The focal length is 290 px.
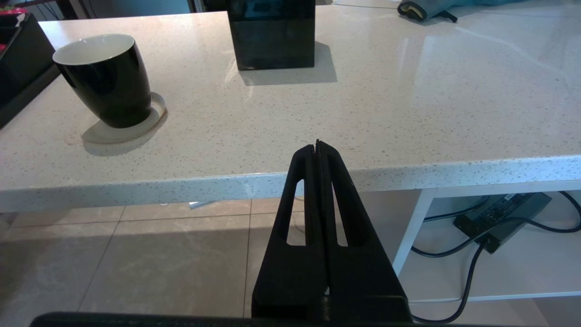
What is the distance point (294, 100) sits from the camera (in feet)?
1.25

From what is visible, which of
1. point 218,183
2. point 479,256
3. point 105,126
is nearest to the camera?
point 218,183

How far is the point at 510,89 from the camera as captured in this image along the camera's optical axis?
0.39 m

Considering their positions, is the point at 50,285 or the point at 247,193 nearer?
the point at 247,193

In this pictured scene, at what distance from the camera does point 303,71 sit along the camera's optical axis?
1.444 feet

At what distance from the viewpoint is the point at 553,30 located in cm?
50.5

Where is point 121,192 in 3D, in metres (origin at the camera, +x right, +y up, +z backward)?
(-0.170, -0.029, -0.291)

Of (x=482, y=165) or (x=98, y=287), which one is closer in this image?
(x=482, y=165)

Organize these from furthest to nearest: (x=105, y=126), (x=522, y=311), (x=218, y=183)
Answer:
(x=522, y=311) > (x=105, y=126) > (x=218, y=183)

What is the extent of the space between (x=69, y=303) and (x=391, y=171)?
1.28 m

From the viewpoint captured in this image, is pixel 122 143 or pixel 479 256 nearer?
pixel 122 143

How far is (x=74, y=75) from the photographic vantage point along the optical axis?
1.010 feet

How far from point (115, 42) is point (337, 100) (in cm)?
28.1

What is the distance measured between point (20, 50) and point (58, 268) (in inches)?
41.57

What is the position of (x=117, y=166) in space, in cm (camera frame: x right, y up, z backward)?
(-18.5, -0.3, -30.9)

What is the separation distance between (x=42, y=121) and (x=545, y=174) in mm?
611

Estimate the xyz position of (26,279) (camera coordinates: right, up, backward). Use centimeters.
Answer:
(-102.8, -45.1, -112.1)

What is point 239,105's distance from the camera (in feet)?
1.23

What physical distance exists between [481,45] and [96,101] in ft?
1.87

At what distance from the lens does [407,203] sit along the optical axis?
13.55 inches

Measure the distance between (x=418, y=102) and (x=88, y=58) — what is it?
404 millimetres

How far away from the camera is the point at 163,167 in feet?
0.99

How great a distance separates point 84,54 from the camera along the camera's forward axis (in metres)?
0.34
